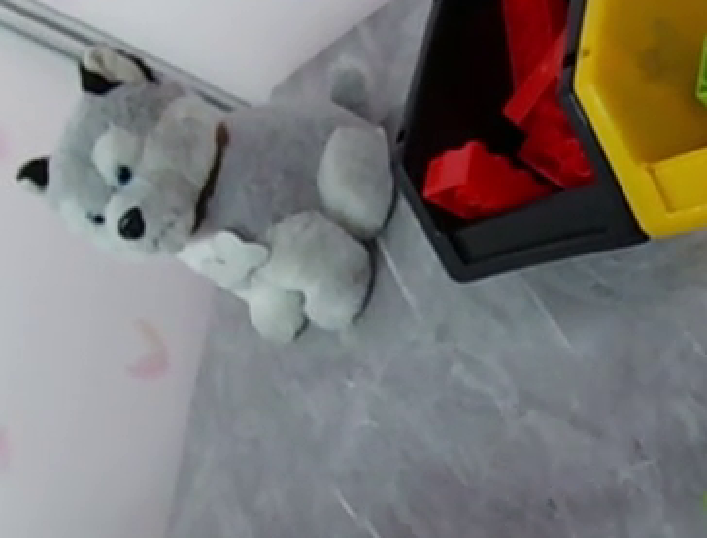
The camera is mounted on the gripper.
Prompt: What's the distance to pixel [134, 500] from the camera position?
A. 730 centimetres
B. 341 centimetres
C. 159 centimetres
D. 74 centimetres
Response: D

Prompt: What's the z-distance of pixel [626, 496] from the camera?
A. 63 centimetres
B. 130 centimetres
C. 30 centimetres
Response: C

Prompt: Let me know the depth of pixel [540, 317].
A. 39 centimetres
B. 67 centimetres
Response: A

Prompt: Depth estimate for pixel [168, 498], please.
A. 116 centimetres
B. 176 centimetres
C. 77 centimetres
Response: C

